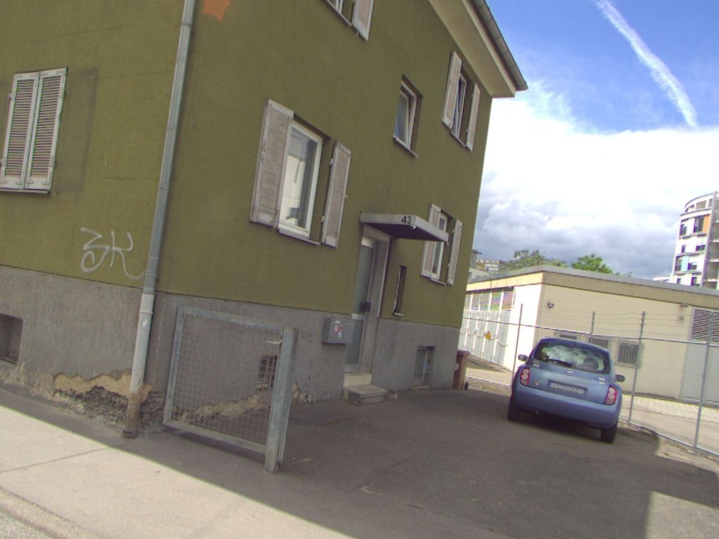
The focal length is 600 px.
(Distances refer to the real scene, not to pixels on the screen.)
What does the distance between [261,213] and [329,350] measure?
258cm

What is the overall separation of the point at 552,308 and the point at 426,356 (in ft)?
40.9

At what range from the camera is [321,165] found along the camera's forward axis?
786 cm

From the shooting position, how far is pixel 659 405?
68.8ft

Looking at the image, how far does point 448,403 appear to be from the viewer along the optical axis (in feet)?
36.7

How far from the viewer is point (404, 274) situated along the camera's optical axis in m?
10.7

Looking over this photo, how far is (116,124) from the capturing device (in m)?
5.92

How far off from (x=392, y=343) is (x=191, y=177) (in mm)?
5681

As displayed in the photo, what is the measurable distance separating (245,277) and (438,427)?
12.3ft

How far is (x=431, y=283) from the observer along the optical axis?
11876 millimetres

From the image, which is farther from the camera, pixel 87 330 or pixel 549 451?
pixel 549 451

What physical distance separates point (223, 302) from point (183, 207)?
1.13 m

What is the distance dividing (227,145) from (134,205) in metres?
1.08

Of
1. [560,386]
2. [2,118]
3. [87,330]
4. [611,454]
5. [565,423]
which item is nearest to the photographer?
[87,330]

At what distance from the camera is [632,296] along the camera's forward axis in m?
23.7

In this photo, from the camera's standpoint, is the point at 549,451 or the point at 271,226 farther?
the point at 549,451

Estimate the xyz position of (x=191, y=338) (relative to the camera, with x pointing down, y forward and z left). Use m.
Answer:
(0.64, 5.65, 1.63)

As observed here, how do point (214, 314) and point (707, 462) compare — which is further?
point (707, 462)

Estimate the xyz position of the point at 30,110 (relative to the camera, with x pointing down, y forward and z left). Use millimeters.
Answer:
(-1744, 6549, 3746)

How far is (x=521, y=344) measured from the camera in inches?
982

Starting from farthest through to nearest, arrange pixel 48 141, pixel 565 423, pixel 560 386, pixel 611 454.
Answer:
pixel 565 423 > pixel 560 386 > pixel 611 454 > pixel 48 141

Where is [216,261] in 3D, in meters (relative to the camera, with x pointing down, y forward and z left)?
(-0.08, 5.95, 1.44)

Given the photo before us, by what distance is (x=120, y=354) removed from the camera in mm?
5559
